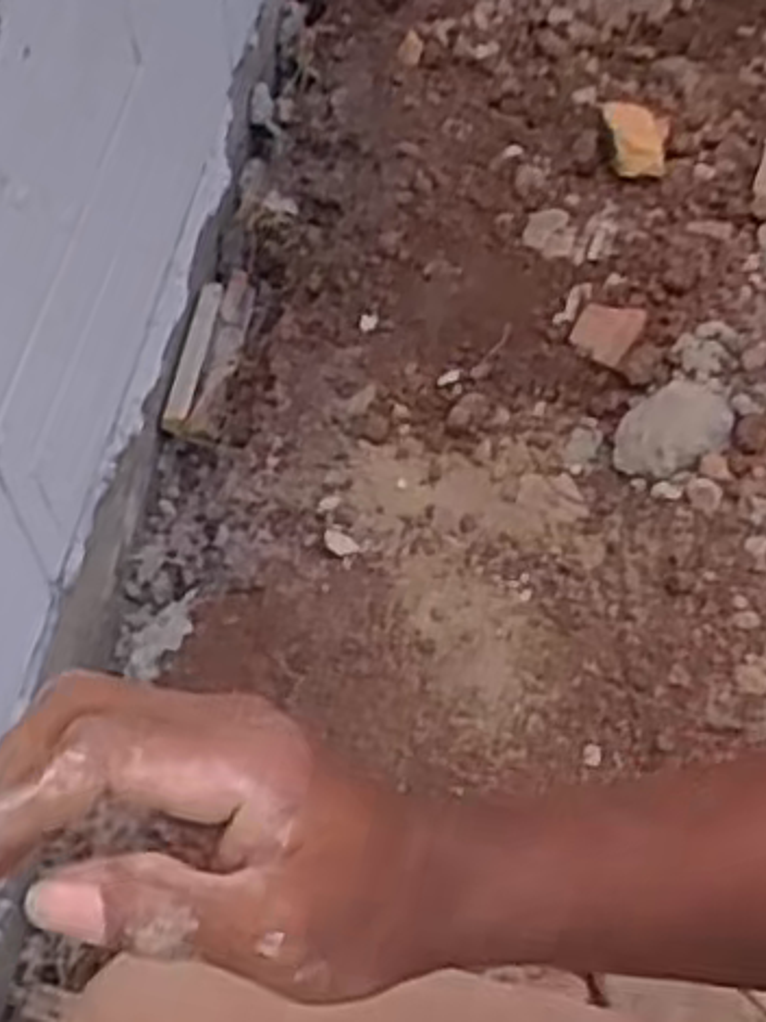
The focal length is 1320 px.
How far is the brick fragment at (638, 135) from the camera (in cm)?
112.8
